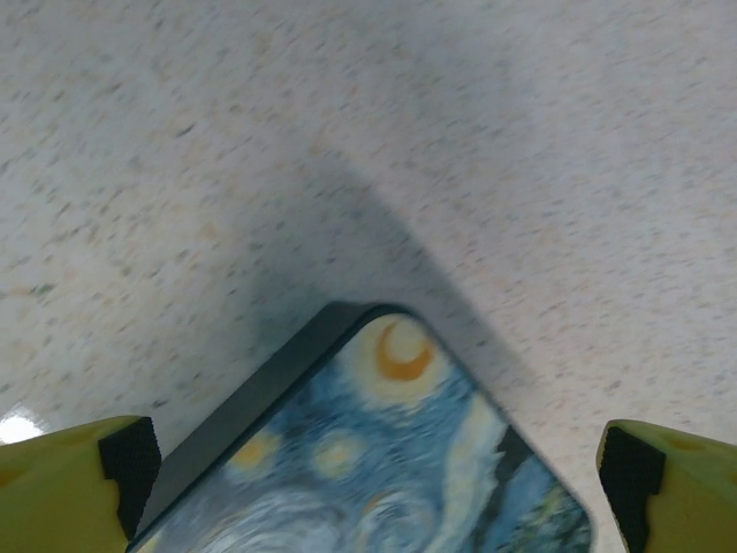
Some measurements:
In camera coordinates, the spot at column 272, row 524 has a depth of 14 cm.
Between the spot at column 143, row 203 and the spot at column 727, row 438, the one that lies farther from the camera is the spot at column 727, row 438.
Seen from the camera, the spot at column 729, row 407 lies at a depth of 29 cm.
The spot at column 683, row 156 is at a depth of 28 cm.
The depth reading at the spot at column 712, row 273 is 29 cm.
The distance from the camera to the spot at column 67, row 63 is 18 cm.
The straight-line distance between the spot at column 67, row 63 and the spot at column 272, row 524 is 20 cm.
